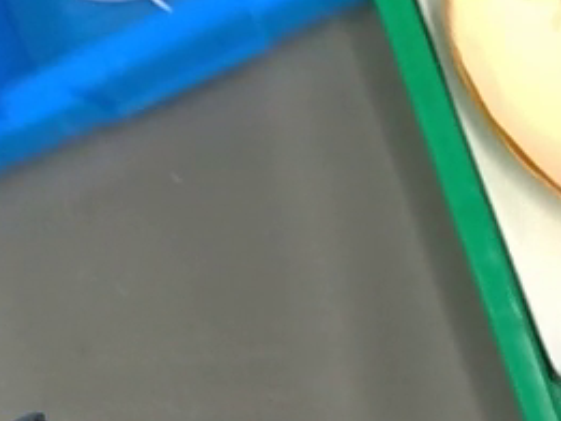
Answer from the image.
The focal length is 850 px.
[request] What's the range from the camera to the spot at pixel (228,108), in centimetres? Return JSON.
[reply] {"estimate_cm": 36.2}
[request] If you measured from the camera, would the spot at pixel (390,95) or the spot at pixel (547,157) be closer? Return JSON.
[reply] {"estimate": "spot at pixel (547,157)"}
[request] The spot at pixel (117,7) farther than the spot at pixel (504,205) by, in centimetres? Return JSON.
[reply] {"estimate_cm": 6.4}
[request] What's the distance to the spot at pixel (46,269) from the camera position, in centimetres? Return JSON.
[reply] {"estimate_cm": 36.7}
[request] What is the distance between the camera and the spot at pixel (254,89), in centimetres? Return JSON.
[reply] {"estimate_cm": 36.2}
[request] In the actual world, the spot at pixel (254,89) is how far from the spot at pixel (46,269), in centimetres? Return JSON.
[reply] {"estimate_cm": 11.8}
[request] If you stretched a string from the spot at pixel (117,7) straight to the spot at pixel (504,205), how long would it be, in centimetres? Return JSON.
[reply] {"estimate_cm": 18.4}
